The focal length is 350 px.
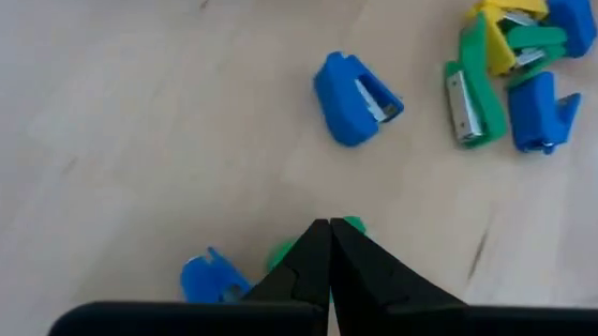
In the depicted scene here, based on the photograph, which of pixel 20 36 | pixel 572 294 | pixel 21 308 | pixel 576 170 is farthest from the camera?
pixel 576 170

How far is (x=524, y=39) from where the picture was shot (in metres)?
0.176

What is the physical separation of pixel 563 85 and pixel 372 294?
206 millimetres

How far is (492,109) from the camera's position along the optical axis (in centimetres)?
15.9

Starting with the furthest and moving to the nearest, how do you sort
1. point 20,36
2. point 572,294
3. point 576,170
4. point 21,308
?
1. point 576,170
2. point 572,294
3. point 20,36
4. point 21,308

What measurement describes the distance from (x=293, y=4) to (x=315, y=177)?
0.084 meters

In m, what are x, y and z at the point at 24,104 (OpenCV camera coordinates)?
(-0.100, -0.023, 0.124)

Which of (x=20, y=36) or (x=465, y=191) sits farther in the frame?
(x=465, y=191)

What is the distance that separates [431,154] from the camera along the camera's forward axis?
162 millimetres

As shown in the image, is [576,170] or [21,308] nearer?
[21,308]

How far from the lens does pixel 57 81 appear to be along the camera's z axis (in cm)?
12.9

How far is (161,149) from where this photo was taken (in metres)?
0.132

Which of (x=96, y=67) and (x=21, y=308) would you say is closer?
(x=21, y=308)

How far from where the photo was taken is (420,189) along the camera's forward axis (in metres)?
0.156

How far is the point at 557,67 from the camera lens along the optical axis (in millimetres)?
201

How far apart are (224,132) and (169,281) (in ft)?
0.197

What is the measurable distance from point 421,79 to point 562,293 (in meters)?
0.120

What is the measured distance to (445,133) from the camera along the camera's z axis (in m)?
0.168

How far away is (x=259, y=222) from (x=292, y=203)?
0.59 inches

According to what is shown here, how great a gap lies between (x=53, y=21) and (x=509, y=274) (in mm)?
220

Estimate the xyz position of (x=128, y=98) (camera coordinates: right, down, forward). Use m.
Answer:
(-0.067, -0.027, 0.134)

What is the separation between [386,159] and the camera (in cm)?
15.6

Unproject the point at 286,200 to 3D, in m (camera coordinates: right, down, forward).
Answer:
(-0.005, 0.013, 0.139)
